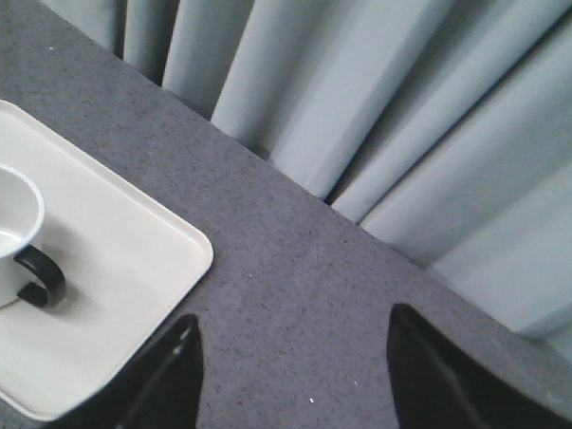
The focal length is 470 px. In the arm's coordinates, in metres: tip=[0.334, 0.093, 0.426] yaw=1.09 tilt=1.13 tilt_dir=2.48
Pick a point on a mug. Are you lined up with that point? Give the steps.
Mug: pixel (16, 199)
Where the gripper would land if lowered straight down: below the picture
Error right in the picture ~ -0.162 m
Error up in the picture ~ 0.222 m
Picture right, in the arm's axes = (cos(yaw), sin(yaw)) = (cos(1.09), sin(1.09)) = (0.462, 0.887)
Picture up, in the arm's axes = (-sin(yaw), cos(yaw)) = (-0.887, 0.462)
Move = error right * picture right + error up * picture up = -0.162 * (0.462, 0.887) + 0.222 * (-0.887, 0.462) = (-0.272, -0.041) m
Target = tip + move = (0.334, 0.093) + (-0.272, -0.041) = (0.062, 0.052) m
Length of the move = sqrt((-0.272)**2 + (-0.041)**2) = 0.275 m
Lined up (within 0.02 m)? 0.275 >= 0.02, so no
